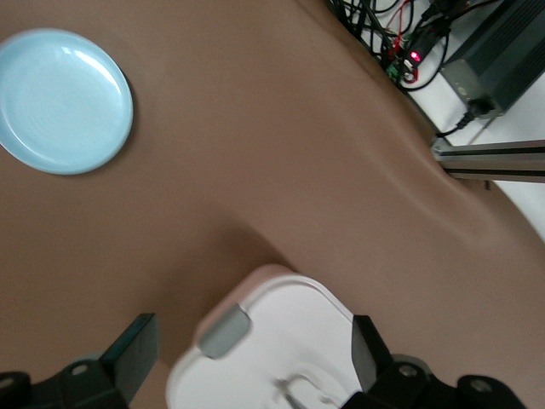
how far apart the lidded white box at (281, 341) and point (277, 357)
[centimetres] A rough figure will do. 2 centimeters
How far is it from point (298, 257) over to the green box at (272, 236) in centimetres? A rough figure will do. Green box not found
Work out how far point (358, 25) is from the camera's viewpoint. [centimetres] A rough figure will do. 52 centimeters
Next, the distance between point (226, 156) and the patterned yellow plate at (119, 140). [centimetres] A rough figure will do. Not in this picture
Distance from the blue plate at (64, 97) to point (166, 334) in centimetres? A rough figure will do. 38 centimeters
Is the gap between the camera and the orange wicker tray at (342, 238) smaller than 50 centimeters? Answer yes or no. Orange wicker tray not visible
